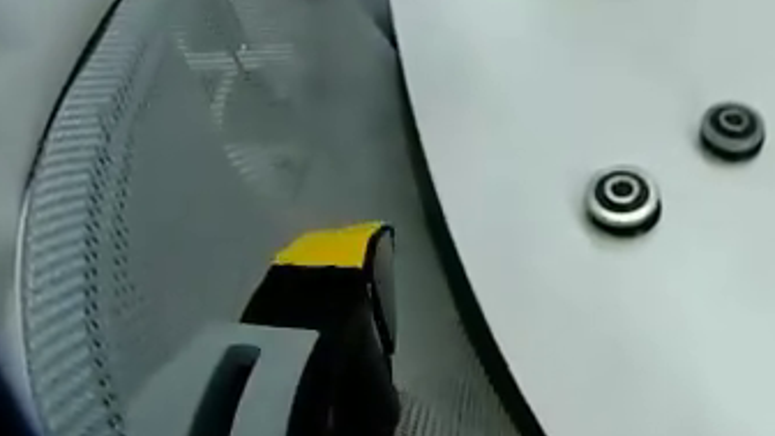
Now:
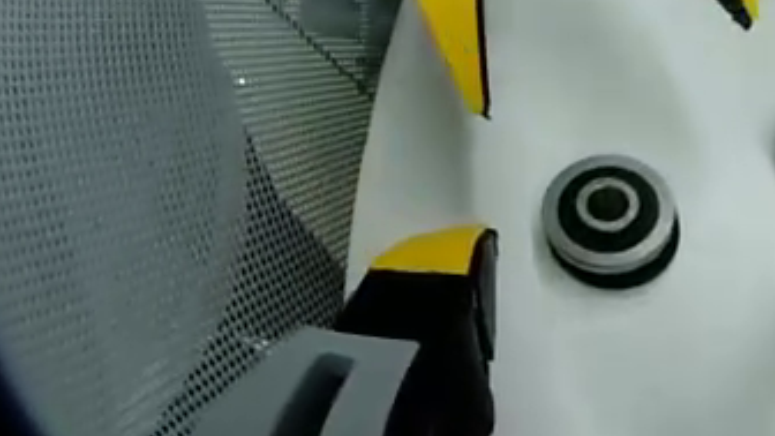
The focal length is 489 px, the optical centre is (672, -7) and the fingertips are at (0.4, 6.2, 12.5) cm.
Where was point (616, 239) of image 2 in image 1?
[627, 207]
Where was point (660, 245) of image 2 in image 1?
[656, 203]
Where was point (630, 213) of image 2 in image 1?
[634, 192]
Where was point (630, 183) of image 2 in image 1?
[632, 177]
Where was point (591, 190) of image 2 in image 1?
[612, 182]
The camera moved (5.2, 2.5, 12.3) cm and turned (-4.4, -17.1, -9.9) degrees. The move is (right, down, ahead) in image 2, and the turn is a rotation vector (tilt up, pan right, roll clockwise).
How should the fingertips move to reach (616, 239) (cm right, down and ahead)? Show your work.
In image 1: (627, 207)
Lens distortion: large, but it mostly cancels out here
Corrected for the turn = (627, 207) rotated by (4.4, 17.1, 9.9) degrees = (740, 167)
Parallax in x = 740 - 616 = 124 px
Pixels from centre = 740 - 672 = 68 px
Depth = (focal length * move right - pixels from centre * move ahead) / parallax = (489 * 5.2 - 68 * 12.3) / 124 = (2542.8 - 836.4) / 124 = 1706.4 / 124 = 13.8 cm
Right of the camera: about -1.7 cm
Down from the camera: about 7.7 cm
From the fingertips = (right, down, depth) - fingertips = (-1.7, 7.7, 13.8) - (0.4, 6.2, 12.5) = (-2.1, 1.5, 1.3) cm
If I closed now, would that point be between the fingertips? maybe
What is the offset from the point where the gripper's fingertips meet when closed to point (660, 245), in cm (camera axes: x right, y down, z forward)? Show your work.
In image 1: (656, 203)
Lens distortion: large, but it mostly cancels out here
Corrected for the turn = (656, 203) rotated by (4.4, 17.1, 9.9) degrees = (769, 171)
Parallax in x = 769 - 660 = 109 px
Pixels from centre = 769 - 672 = 97 px
Depth = (focal length * move right - pixels from centre * move ahead) / parallax = (489 * 5.2 - 97 * 12.3) / 109 = (2542.8 - 1193.1) / 109 = 1349.7 / 109 = 12.4 cm
Right of the camera: about -0.3 cm
Down from the camera: about 7.1 cm
From the fingertips = (right, down, depth) - fingertips = (-0.3, 7.1, 12.4) - (0.4, 6.2, 12.5) = (-0.7, 0.9, -0.1) cm
If I closed now, would that point be between the fingertips? yes
